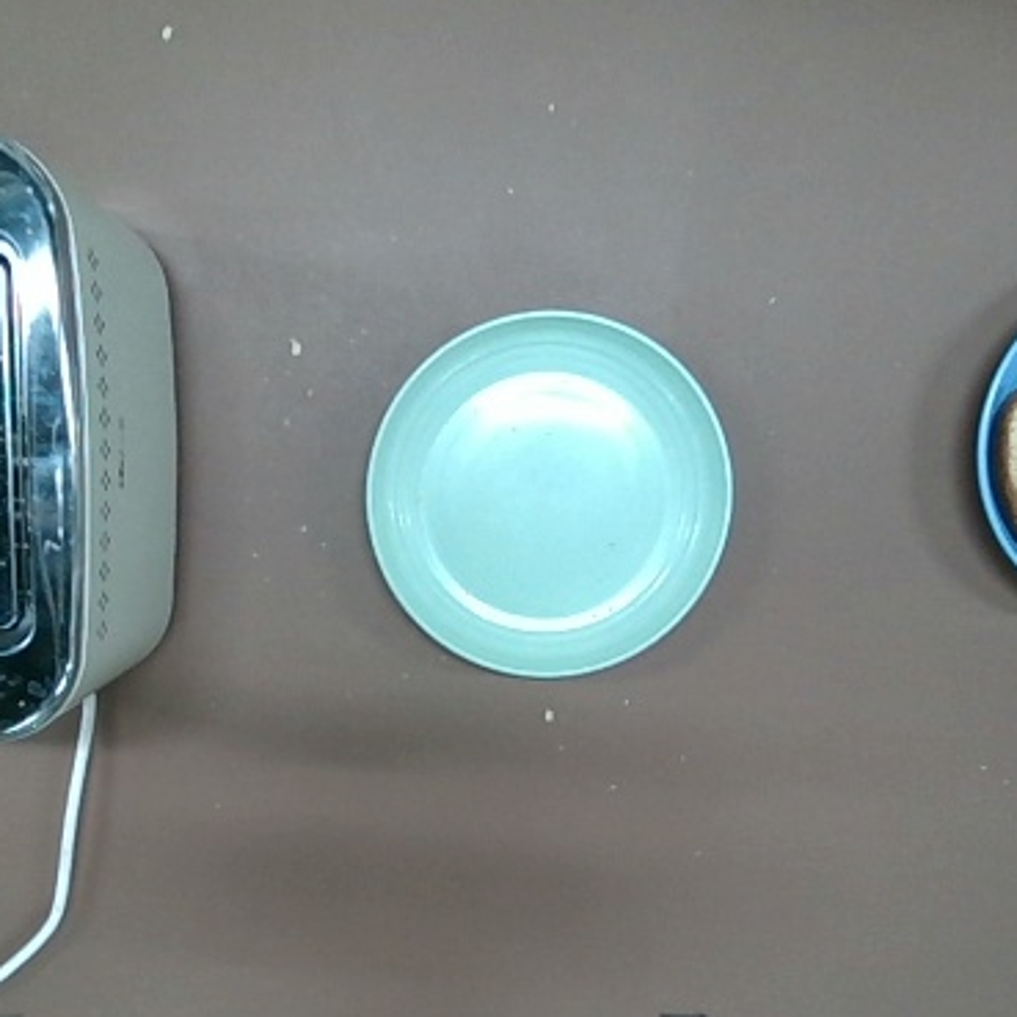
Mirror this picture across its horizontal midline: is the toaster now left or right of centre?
left
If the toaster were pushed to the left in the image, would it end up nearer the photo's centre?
no
